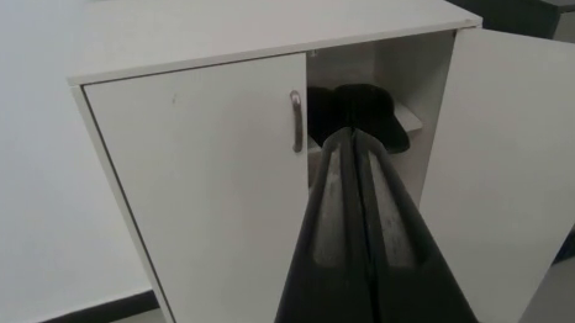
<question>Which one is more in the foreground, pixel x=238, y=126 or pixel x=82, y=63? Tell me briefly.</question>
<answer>Pixel x=82, y=63 is closer to the camera.</answer>
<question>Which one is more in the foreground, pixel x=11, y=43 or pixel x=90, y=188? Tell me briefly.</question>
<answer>Pixel x=11, y=43 is closer to the camera.</answer>
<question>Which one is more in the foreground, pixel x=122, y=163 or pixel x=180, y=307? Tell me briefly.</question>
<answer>Pixel x=122, y=163 is closer to the camera.</answer>
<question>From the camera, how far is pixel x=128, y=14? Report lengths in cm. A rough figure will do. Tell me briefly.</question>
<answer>53 cm, roughly.</answer>
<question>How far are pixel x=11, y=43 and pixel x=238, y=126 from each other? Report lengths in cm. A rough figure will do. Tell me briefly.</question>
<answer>The distance is about 38 cm.</answer>
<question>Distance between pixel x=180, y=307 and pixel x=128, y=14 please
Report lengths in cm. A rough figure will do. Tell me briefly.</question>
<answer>About 41 cm apart.</answer>
